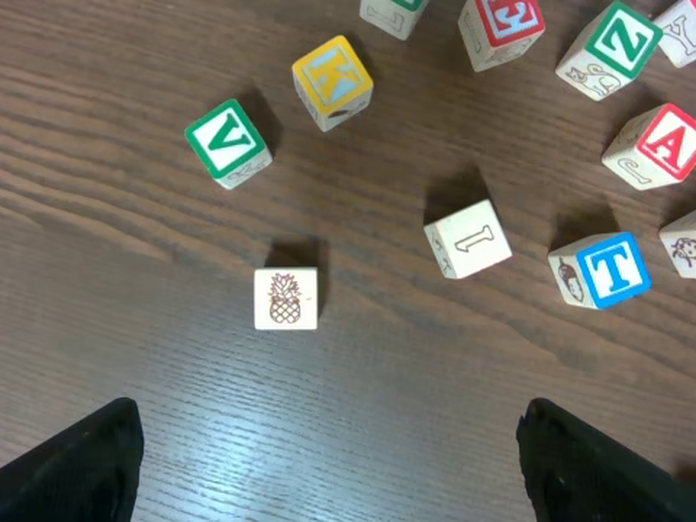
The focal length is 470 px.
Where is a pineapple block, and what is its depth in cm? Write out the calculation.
Location: (286, 284)
Edges: (254, 299), (316, 299)
Size in the image = 316 - 254 = 62 px
True size ≈ 3.0 cm
Depth = focal length * true size / size in the image = 470 * 3.0 / 62 = 22.7 cm
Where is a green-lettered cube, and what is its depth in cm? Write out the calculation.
Location: (225, 138)
Edges: (203, 162), (255, 127)
Size in the image = sqrt((255 - 203)^2 + (162 - 127)^2) = 63 px
True size ≈ 3.0 cm
Depth = focal length * true size / size in the image = 470 * 3.0 / 63 = 22.4 cm
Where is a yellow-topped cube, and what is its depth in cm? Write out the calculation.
Location: (334, 84)
Edges: (304, 100), (362, 65)
Size in the image = sqrt((362 - 304)^2 + (100 - 65)^2) = 68 px
True size ≈ 3.3 cm
Depth = focal length * true size / size in the image = 470 * 3.3 / 68 = 22.8 cm
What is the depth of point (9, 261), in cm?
25.9
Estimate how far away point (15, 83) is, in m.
0.260
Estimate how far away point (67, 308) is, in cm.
25.9
